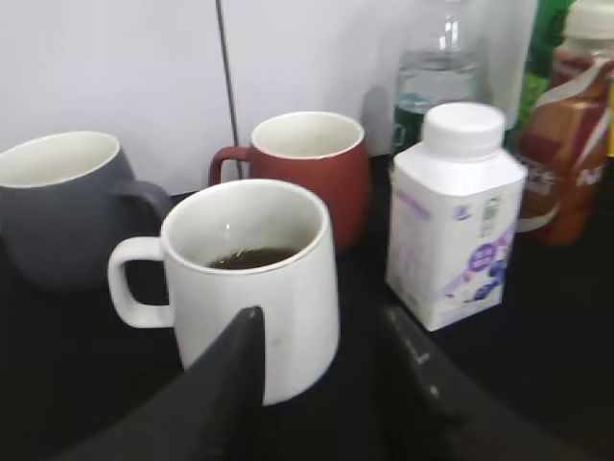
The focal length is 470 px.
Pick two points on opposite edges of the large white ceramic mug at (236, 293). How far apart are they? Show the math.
Actual size ≈ 11.7 cm
Edges: (114, 306), (337, 284)
Size in pixels = √((337 − 114)² + (306 − 284)²) = 224 px
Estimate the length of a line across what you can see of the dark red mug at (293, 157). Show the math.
Actual size ≈ 9.0 cm
Edges: (251, 135), (369, 197)
Size in pixels = √((369 − 251)² + (197 − 135)²) = 133 px
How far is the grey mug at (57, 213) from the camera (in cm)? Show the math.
Actual size ≈ 9.4 cm
Edges: (10, 258), (124, 153)
Size in pixels = √((124 − 10)² + (258 − 153)²) = 155 px
Depth = focal length × actual size / size in pixels = 470 × 9.4 / 155 = 28.5 cm
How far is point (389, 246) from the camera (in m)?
0.286
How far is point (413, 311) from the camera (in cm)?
27.9
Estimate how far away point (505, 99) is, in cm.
47.7
